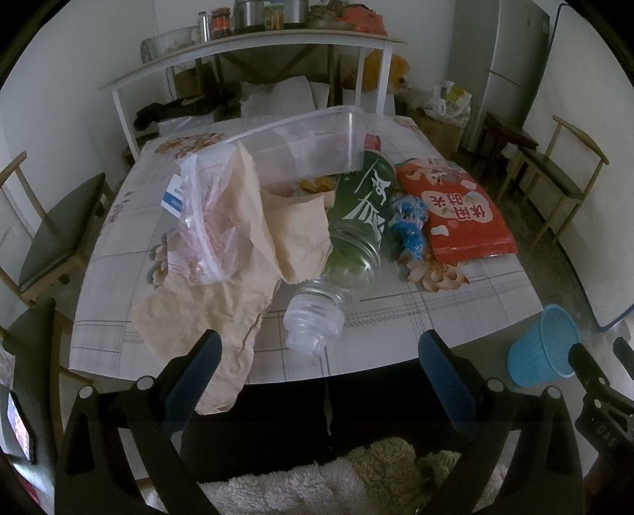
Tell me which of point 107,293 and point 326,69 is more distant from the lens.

Point 326,69 is further.

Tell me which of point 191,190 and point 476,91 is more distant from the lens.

Point 476,91 is further.

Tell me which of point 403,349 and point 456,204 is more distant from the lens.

Point 456,204 is further.

